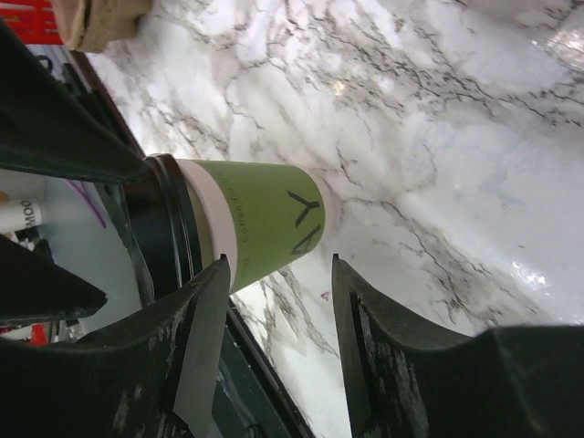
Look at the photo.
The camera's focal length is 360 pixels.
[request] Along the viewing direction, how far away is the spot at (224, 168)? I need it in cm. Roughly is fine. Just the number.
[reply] 19
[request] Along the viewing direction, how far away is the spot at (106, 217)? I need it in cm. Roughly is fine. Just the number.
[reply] 55
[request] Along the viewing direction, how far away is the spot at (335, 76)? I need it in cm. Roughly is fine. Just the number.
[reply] 23
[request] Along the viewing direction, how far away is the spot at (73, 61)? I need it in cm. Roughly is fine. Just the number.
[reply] 54
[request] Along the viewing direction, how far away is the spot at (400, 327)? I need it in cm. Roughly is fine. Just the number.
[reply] 8
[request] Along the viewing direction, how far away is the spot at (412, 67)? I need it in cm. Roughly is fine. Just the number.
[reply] 20
